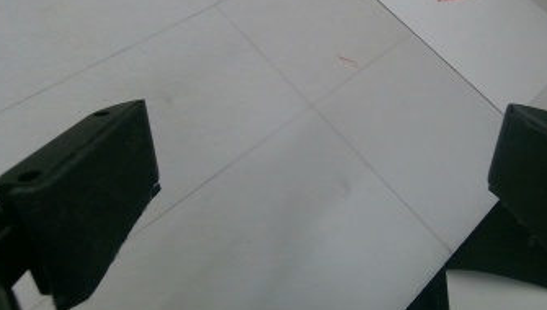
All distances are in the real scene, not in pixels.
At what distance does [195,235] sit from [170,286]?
0.023 m

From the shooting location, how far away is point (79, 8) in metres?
0.213

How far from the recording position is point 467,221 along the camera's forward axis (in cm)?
18.1

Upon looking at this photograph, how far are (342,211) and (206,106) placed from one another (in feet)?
0.298

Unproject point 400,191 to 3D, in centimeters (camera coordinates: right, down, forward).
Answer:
(6.8, 2.0, 18.4)

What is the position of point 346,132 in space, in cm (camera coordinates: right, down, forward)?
(4.1, -1.2, 19.5)

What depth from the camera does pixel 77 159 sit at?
0.067 meters

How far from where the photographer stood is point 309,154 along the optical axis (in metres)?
0.189

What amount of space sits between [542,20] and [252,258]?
26.8 cm

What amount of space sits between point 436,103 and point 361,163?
6.6 cm

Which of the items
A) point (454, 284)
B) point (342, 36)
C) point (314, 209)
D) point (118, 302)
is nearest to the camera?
point (118, 302)

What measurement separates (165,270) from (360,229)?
0.304ft

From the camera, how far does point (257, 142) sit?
189mm

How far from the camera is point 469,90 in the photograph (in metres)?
0.215

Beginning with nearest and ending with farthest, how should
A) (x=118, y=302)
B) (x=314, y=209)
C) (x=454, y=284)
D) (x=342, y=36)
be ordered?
(x=118, y=302) → (x=314, y=209) → (x=454, y=284) → (x=342, y=36)

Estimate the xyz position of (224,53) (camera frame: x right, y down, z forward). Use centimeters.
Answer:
(-2.8, -6.0, 21.0)

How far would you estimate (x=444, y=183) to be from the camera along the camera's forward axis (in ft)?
0.618

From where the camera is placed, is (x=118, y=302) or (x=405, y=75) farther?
(x=405, y=75)

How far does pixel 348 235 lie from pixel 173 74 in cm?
12.9

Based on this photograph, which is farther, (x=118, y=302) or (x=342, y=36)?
(x=342, y=36)

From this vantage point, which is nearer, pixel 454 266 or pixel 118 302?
pixel 118 302

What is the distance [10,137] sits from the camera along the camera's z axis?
0.587 feet

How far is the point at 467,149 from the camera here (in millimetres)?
198
